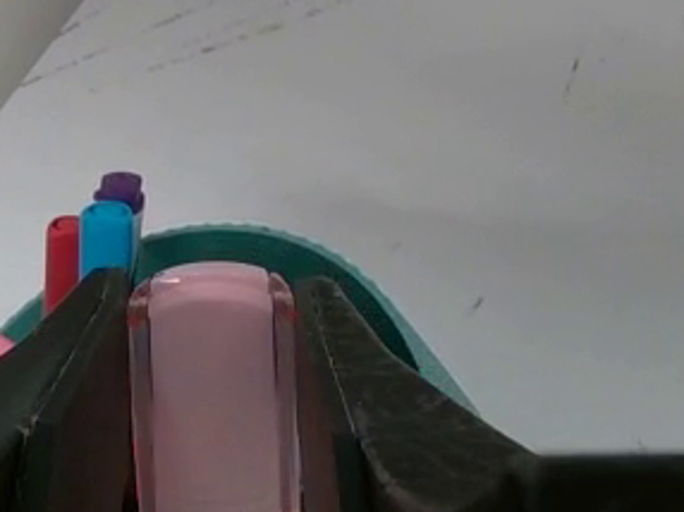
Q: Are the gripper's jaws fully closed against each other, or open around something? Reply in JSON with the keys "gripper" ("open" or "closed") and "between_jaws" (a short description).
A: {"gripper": "open", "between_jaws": "a pink object with clear edges"}
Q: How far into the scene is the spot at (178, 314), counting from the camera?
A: 0.139 meters or so.
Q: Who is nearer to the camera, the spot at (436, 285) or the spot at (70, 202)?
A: It's the spot at (436, 285).
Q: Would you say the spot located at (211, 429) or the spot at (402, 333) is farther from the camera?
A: The spot at (402, 333).
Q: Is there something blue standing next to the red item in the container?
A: Yes, a blue marker or pen stands right beside the red one.
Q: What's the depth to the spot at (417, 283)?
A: About 0.314 meters.
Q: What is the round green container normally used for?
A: It is normally used for holding things, such as the pens or markers standing in it here.
